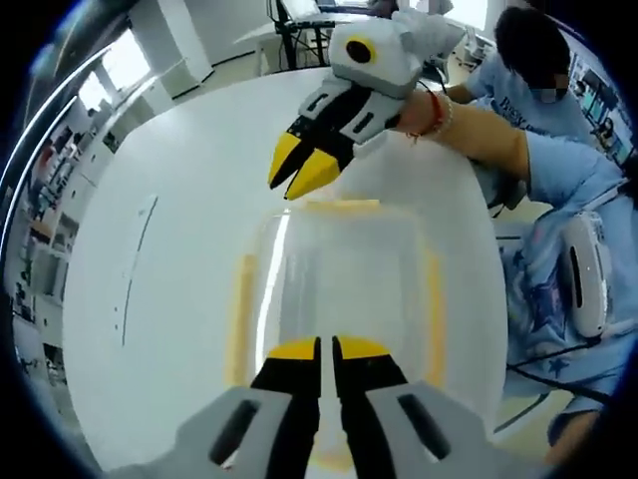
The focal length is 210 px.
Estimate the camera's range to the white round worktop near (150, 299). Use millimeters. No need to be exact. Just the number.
234
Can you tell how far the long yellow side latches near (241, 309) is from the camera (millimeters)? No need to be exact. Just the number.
218
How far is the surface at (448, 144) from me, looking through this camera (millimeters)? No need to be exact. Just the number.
268
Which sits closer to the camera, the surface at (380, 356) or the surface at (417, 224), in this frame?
surface at (380, 356)
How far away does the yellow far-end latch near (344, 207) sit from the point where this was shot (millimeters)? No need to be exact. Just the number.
257
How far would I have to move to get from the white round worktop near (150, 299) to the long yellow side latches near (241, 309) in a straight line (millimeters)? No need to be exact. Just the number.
179
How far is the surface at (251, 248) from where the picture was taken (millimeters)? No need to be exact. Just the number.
249
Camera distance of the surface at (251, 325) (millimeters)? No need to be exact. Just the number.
210
